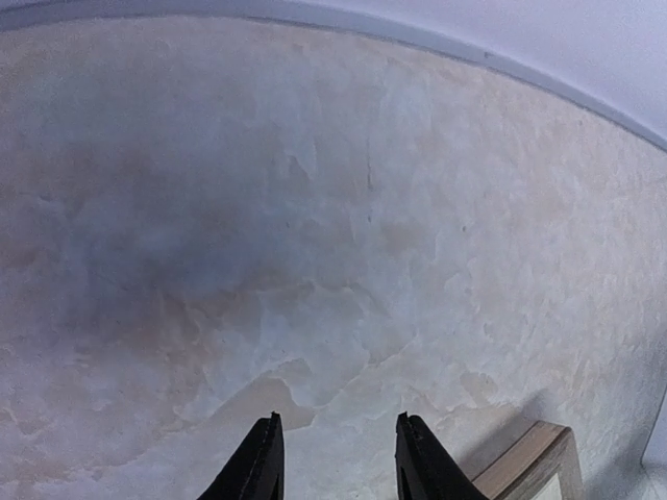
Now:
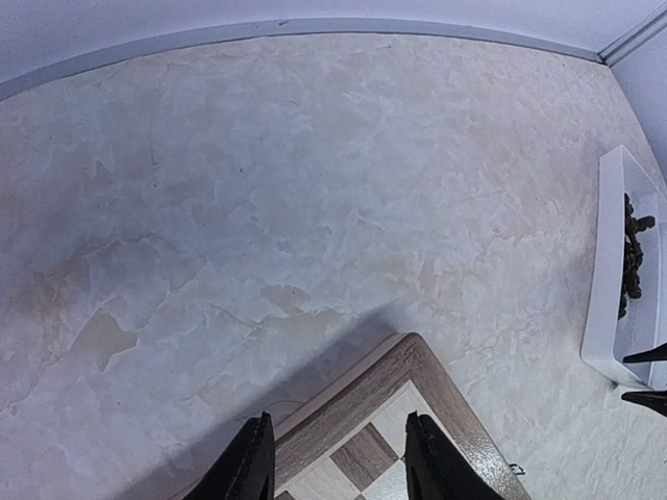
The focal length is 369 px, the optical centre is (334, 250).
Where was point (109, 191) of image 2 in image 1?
[307, 207]
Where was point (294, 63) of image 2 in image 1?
[512, 112]
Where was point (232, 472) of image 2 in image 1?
on the gripper
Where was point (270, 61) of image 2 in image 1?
[492, 102]
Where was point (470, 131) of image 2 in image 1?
[625, 233]
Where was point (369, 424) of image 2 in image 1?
out of view
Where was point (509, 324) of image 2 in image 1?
[612, 426]
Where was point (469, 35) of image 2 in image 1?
[622, 124]
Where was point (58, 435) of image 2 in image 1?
out of view
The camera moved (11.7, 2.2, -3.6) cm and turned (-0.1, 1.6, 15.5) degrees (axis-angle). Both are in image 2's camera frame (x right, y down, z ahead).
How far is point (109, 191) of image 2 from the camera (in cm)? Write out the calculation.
Match in image 1: (307, 207)
Lens distortion: too large to triangulate
Depth: about 19.6 cm
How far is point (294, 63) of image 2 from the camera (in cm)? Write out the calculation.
Match in image 1: (512, 112)
Lens distortion: too large to triangulate
Depth: about 25.8 cm
